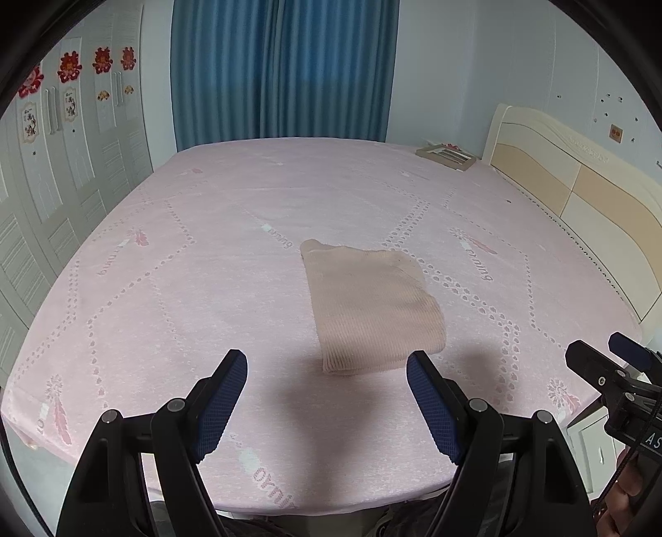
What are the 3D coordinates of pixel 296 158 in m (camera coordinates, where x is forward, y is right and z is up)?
(1.113, -0.146, 0.618)

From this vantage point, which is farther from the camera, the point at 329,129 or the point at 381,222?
the point at 329,129

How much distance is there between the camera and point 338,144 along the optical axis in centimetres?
138.6

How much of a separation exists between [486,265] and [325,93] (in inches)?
77.75

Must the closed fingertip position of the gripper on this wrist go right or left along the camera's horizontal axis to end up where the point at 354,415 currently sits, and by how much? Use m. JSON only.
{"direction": "right", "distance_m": 0.037}

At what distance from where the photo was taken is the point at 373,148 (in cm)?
136.8

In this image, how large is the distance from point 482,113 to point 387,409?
2279 mm

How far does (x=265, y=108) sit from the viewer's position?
173.3 centimetres

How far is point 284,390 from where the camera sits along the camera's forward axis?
336 millimetres

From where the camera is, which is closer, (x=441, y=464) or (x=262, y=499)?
(x=262, y=499)

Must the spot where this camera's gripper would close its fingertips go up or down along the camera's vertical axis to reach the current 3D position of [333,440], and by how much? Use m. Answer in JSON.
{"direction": "down", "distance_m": 0.166}

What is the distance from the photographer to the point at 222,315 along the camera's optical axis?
0.43 m

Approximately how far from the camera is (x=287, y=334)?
1.336ft

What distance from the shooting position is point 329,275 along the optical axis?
0.50 meters

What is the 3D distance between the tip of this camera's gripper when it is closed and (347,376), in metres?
0.25

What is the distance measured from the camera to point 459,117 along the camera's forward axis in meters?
1.72

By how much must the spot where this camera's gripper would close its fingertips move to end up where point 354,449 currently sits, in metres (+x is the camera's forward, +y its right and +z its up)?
(0.148, 0.036, -0.175)

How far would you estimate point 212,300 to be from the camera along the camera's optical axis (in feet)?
1.49

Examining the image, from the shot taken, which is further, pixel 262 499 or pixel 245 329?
pixel 245 329

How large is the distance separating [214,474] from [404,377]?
310 millimetres

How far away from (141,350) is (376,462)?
1.385ft

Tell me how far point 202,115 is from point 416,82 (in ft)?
6.26

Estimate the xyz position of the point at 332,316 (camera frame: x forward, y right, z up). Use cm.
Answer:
(43.5, 0.9, -5.2)

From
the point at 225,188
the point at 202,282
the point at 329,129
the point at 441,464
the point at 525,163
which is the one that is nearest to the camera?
the point at 441,464

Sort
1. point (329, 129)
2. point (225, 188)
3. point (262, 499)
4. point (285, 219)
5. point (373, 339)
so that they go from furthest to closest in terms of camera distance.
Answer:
point (329, 129)
point (225, 188)
point (285, 219)
point (373, 339)
point (262, 499)

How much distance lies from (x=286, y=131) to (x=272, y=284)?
1.96 m

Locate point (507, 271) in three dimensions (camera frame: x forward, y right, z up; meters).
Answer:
(0.592, 0.512, 0.043)
